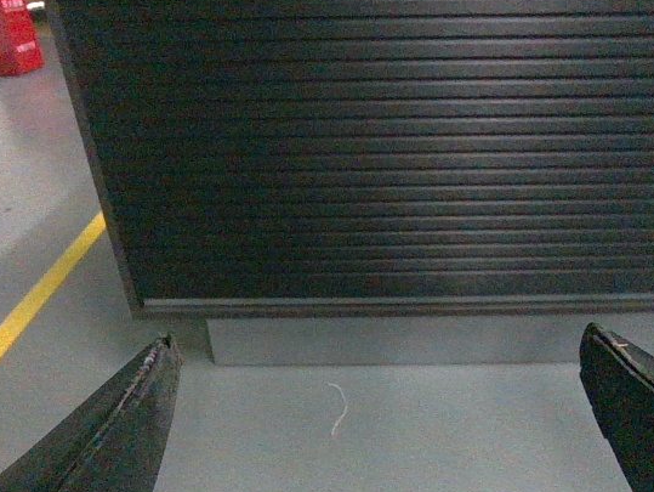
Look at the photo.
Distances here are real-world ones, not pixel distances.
What's the as-the-crow-flies distance from pixel x=489, y=187 to pixel x=161, y=113? -> 43.5 cm
How far from pixel x=561, y=303 is pixel x=390, y=267? -> 27.5 cm
Check the photo: how much farther is pixel x=561, y=303 than pixel x=161, y=113? -> 13.3 cm
Estimate the camera's range to pixel x=350, y=39. -> 56.7 cm
Compare the depth of pixel x=390, y=267 and pixel x=104, y=6; which is closer to the camera? -> pixel x=104, y=6
